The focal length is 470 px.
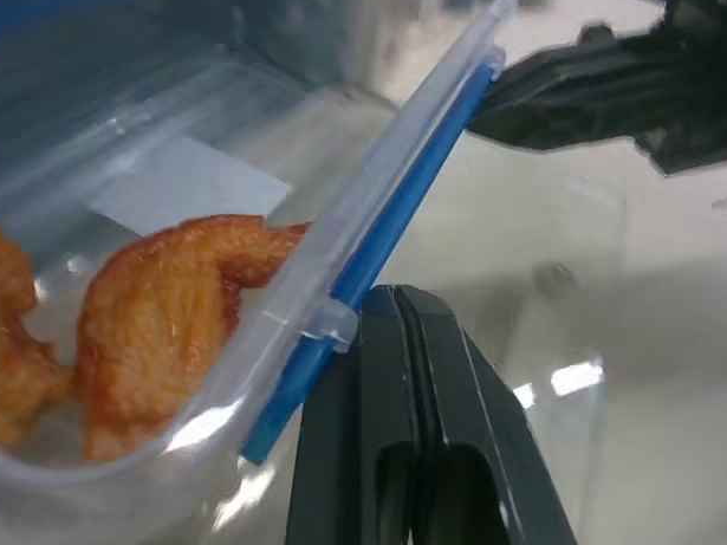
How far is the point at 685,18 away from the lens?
0.137 meters

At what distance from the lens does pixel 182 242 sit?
0.407 feet

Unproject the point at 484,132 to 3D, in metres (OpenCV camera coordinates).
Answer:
(0.039, -0.045, 0.151)

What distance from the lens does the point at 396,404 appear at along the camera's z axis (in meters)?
0.061

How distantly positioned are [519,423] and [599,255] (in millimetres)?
186

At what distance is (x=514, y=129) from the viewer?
147 mm

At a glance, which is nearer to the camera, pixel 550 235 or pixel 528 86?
pixel 528 86

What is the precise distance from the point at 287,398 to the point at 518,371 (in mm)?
126

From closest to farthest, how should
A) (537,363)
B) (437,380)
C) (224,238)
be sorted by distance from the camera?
(437,380) → (224,238) → (537,363)

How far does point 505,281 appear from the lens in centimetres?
20.3

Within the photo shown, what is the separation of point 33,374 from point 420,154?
104 millimetres

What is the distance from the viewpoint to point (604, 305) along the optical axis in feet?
0.656

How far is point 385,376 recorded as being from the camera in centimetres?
6.4

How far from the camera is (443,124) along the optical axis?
0.115 meters

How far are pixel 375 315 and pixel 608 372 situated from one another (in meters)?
0.140

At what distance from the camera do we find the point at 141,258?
12.1cm

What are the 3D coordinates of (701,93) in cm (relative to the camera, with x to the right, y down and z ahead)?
(10.0, -5.3, 13.6)

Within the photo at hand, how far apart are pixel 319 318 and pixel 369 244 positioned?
0.022 m

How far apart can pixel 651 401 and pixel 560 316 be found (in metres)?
0.045

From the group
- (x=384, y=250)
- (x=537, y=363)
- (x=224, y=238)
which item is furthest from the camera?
(x=537, y=363)

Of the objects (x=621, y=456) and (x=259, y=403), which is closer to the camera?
(x=259, y=403)

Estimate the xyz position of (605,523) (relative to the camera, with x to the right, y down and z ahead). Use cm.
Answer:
(7.4, 7.6, 14.0)
